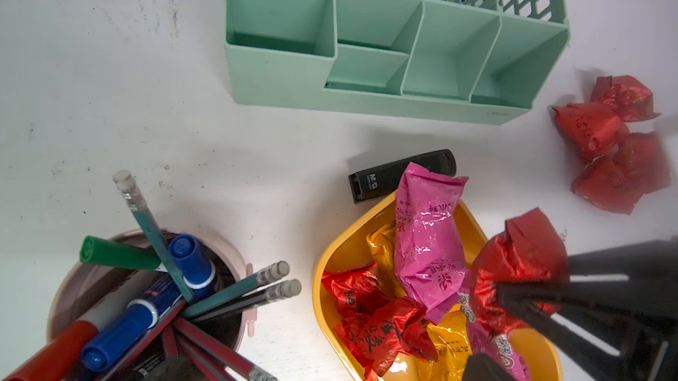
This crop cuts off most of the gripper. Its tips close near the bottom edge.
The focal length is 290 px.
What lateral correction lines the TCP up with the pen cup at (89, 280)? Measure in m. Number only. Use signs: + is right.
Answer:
-0.139
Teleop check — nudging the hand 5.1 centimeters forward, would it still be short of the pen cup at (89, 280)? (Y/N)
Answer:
Y.
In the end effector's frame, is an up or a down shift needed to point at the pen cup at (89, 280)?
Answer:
down
